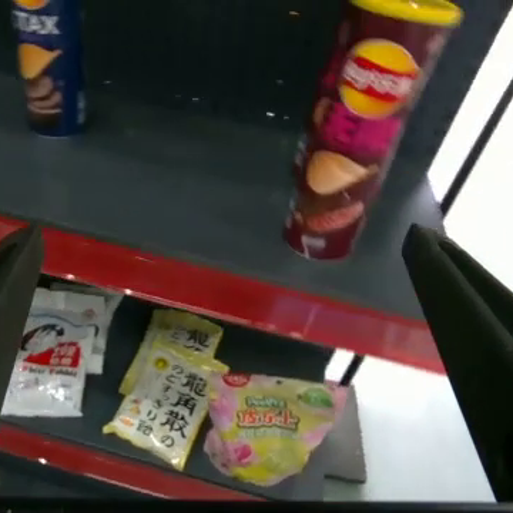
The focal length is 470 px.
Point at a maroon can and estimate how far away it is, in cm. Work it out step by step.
Location: (356, 136)
Edge pixels: (316, 100), (397, 138)
Span in pixels = √((397 − 316)² + (138 − 100)²) = 89 px
Real span ≈ 6.2 cm
Distance = focal length × real span ÷ span in pixels = 470 × 6.2 ÷ 89 = 32.7 cm
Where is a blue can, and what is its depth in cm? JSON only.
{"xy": [47, 64], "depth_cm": 47.1}
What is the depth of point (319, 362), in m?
0.843
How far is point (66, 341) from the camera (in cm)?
75.1
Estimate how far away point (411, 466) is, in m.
1.287
